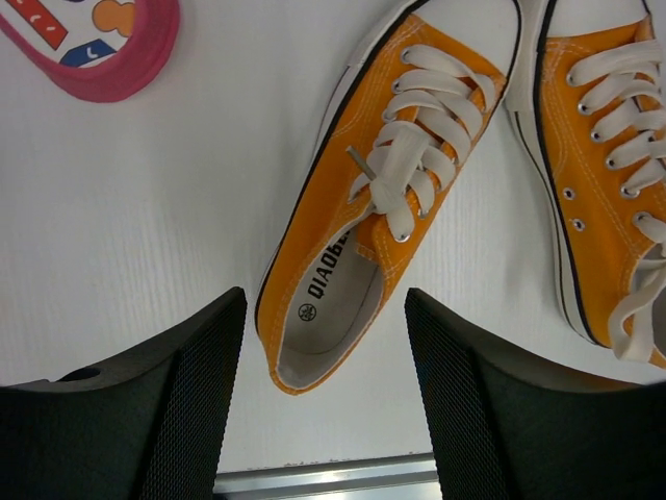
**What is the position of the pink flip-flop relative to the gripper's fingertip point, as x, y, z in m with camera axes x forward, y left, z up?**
(0.049, 0.111, 0.118)

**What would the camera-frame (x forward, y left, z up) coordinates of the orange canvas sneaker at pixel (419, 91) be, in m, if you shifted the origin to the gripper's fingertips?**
(0.057, -0.047, 0.100)

